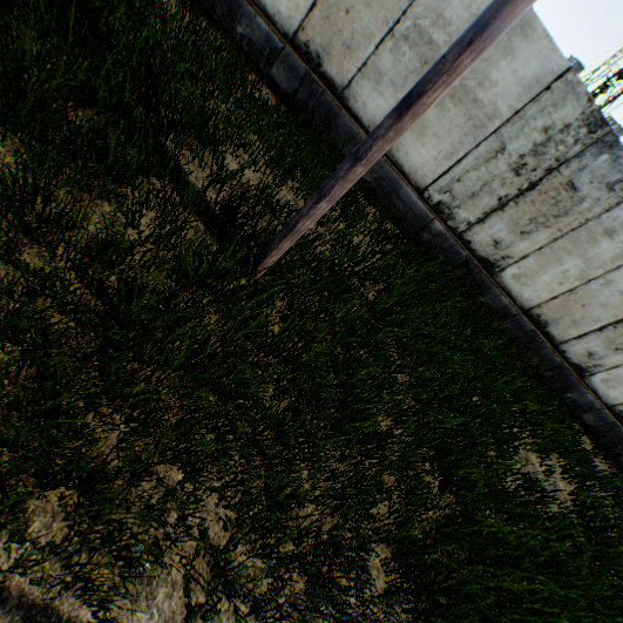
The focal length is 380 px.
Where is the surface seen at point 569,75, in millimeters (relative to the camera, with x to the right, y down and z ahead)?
(4047, -3675, 5930)

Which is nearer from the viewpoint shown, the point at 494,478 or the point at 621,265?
the point at 494,478

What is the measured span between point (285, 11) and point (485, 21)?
5.44 metres

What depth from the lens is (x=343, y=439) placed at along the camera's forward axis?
423cm

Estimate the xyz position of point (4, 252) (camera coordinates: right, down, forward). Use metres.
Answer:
(-2.38, -0.45, 3.00)

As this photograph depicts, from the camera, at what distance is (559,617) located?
16.2ft

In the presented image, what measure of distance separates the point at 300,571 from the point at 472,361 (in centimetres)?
501

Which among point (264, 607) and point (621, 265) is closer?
point (264, 607)

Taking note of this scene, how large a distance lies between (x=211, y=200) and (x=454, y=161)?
484cm

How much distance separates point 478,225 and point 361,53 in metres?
3.88

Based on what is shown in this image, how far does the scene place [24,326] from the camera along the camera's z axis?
2.84 meters

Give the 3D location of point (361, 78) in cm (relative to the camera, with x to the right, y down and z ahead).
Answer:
(91, -418, 692)

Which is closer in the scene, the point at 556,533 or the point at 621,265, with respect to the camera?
the point at 556,533

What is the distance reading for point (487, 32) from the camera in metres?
2.64

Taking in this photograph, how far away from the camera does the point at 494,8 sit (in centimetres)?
258

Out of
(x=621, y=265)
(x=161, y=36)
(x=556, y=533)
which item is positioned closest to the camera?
(x=161, y=36)

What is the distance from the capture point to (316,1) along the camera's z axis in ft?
21.3

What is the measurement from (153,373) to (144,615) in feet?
5.81

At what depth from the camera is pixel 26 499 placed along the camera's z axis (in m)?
2.33

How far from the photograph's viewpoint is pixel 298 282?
4944 millimetres

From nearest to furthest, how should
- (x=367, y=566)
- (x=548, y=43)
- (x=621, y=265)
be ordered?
1. (x=367, y=566)
2. (x=548, y=43)
3. (x=621, y=265)

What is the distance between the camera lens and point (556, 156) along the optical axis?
6.59 metres

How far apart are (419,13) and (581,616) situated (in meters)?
9.38
